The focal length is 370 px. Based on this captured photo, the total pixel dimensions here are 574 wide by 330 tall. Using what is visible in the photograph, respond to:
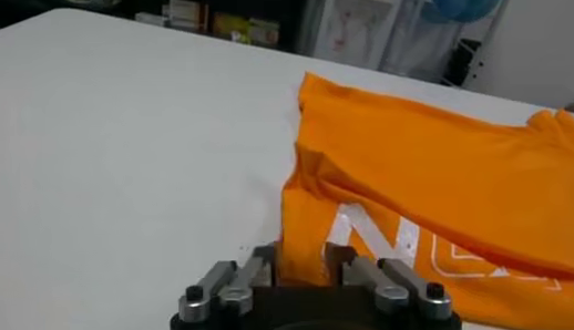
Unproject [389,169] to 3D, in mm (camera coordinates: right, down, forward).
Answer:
(96, 5, 343)

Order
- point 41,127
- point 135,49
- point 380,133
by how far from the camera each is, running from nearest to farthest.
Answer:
1. point 41,127
2. point 380,133
3. point 135,49

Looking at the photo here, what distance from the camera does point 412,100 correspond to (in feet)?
1.69

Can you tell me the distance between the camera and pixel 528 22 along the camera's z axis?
1859mm

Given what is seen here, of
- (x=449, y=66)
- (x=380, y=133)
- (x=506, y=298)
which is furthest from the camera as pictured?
(x=449, y=66)

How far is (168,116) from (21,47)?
8.38 inches

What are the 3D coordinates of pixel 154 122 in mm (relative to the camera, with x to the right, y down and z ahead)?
(-121, -39, 331)

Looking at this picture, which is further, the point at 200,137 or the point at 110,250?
the point at 200,137

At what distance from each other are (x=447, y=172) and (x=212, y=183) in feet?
0.76

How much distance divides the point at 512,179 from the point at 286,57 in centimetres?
34.8

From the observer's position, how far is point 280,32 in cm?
176.9

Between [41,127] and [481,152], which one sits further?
[481,152]

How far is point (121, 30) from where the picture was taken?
0.51 m

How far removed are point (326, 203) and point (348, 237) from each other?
0.04m

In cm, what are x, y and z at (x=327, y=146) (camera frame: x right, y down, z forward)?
(3.9, -1.7, 35.2)

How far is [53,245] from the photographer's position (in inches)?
8.02

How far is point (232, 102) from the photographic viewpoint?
395 mm

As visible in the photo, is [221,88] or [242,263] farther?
[221,88]

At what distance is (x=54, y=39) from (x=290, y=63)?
30.5 cm

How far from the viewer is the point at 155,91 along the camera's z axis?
0.38 meters

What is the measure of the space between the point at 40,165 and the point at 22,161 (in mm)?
13

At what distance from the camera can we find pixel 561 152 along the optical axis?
459mm

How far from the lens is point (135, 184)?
0.26m
